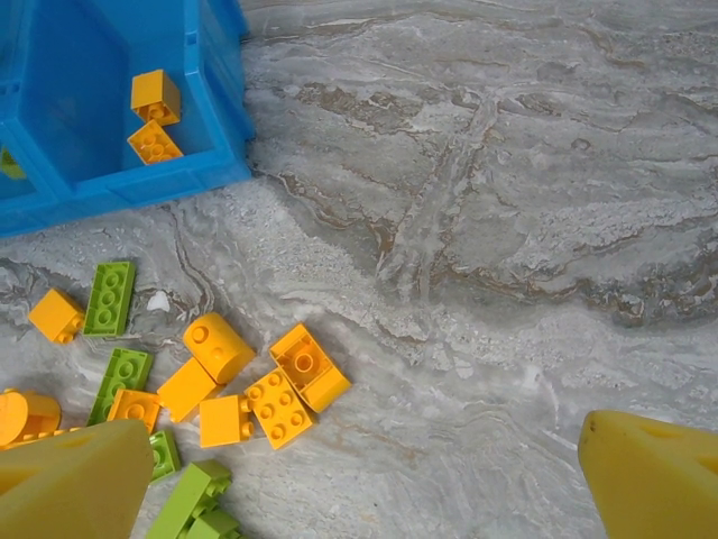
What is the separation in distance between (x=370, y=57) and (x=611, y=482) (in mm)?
422

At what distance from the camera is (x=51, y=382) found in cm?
36.4

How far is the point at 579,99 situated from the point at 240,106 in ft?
0.97

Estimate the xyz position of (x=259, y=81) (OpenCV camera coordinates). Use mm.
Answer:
(-101, -189, 437)

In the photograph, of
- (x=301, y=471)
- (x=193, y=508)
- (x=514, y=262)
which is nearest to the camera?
(x=193, y=508)

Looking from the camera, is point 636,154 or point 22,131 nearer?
point 22,131

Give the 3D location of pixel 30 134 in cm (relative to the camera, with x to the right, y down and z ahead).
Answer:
(-24.6, -10.1, 32.3)

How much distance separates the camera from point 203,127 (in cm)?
42.4

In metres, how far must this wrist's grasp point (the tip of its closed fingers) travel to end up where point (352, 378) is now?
0.23

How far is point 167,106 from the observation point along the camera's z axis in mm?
410

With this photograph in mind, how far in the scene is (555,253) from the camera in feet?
1.08

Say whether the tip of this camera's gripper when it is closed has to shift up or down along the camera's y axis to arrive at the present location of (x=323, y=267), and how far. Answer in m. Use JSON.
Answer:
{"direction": "up", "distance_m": 0.037}

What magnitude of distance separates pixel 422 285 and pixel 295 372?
0.378 feet

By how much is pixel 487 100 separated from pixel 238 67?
24.1 centimetres

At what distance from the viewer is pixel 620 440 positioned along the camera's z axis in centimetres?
8.0

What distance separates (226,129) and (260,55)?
159 mm

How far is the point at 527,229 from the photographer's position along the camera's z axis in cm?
34.0

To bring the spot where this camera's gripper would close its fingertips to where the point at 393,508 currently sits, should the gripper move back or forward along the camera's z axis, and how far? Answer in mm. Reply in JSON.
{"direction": "forward", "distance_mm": 198}

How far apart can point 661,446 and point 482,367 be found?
24.5 centimetres

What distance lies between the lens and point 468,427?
0.30 m

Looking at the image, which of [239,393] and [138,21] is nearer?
[239,393]

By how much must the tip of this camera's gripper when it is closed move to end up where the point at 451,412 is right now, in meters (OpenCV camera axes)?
(0.062, 0.064, 0.212)

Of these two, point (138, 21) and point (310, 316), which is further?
point (138, 21)

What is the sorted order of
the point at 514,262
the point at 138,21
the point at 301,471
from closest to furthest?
the point at 301,471
the point at 514,262
the point at 138,21

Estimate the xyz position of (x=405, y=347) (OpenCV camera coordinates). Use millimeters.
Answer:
(33, 58, 326)

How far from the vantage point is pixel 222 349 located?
31.8 centimetres

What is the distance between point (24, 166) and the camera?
337mm
